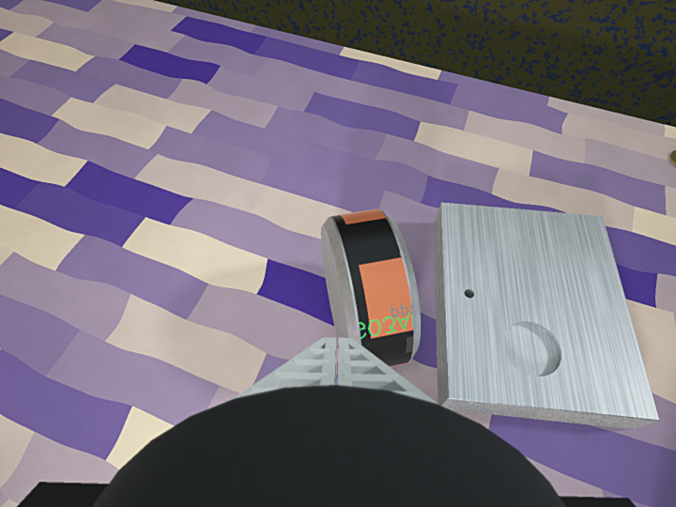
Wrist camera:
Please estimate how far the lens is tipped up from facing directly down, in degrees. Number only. 32
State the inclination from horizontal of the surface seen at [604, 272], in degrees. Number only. 0
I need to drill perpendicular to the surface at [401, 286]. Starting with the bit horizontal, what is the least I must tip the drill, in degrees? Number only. 61
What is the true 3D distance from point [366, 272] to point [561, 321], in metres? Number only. 0.13
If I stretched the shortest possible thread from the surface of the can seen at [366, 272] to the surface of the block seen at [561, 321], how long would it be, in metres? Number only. 0.02
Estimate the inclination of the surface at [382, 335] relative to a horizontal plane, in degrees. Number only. 57
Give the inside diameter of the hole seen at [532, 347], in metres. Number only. 0.03
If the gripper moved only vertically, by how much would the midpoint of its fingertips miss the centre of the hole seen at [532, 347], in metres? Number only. 0.12
